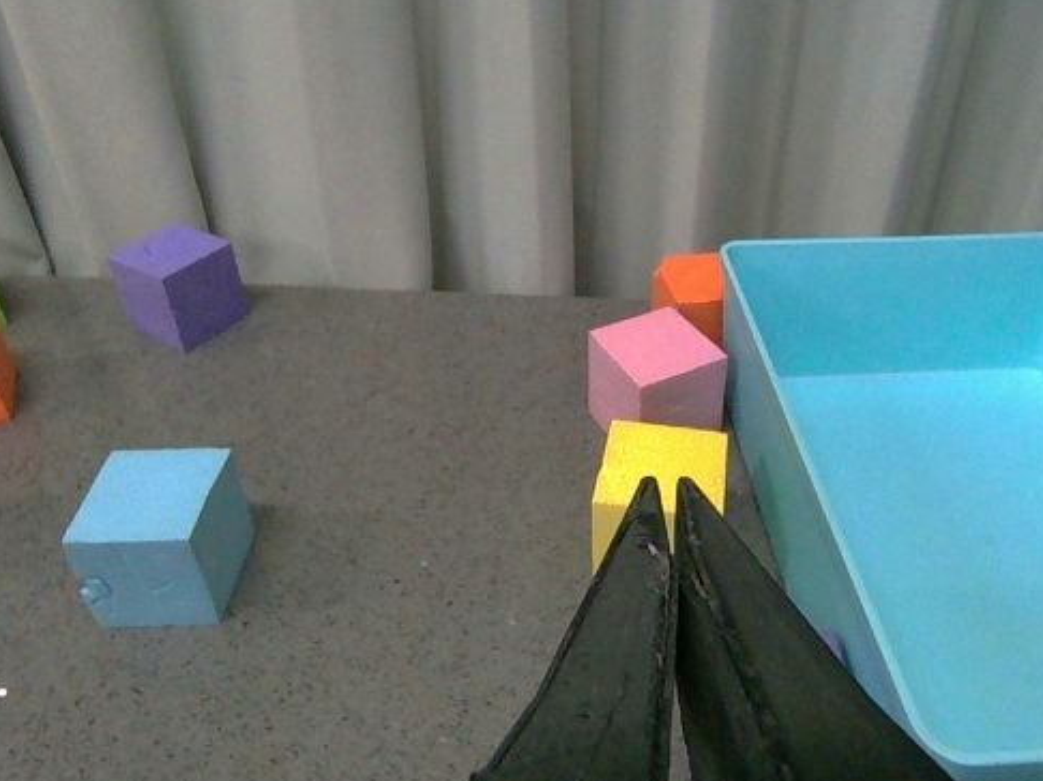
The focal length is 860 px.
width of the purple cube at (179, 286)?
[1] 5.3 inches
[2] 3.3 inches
2
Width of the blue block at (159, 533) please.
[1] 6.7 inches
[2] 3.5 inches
2
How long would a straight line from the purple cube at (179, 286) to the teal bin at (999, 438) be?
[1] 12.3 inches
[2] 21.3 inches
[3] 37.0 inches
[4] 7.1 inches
2
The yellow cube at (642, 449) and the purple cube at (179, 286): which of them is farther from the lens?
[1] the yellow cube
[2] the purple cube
2
